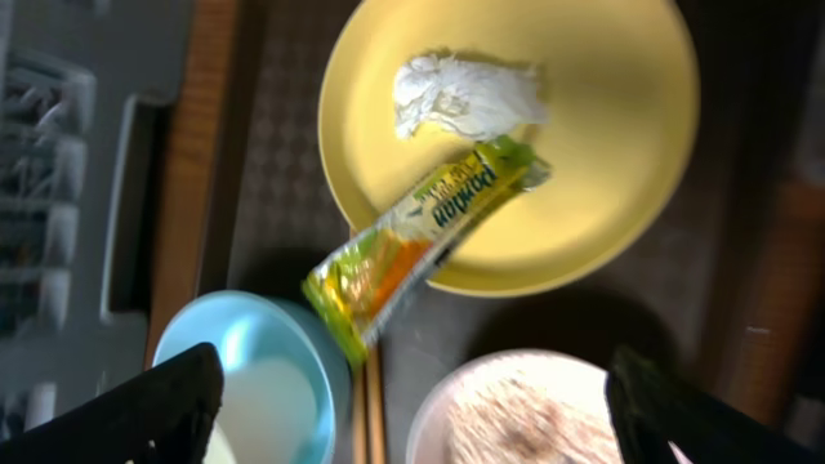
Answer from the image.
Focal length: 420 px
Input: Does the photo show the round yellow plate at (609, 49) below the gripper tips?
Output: No.
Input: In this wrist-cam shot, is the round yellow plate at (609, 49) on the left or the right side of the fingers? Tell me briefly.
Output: Should be right.
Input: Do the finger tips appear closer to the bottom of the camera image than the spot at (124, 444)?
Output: No.
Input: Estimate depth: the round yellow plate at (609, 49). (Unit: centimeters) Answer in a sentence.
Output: It's roughly 20.5 cm from the lens.
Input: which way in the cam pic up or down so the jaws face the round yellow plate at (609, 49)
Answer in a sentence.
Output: Shift up, then it points at the round yellow plate at (609, 49).
